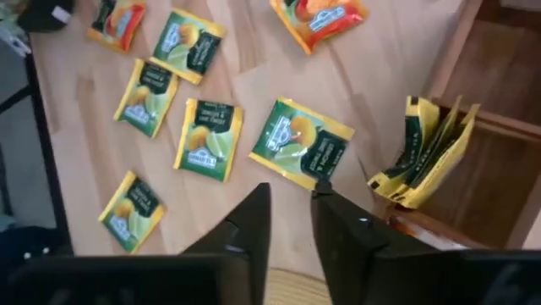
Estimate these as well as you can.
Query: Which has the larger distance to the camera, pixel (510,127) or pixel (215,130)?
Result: Pixel (215,130)
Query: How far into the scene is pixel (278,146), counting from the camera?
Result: 0.25 meters
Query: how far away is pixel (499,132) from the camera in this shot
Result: 0.19 meters
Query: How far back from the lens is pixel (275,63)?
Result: 0.26 meters
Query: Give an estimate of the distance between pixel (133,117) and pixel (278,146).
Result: 0.18 meters
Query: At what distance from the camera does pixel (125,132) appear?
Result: 0.32 meters
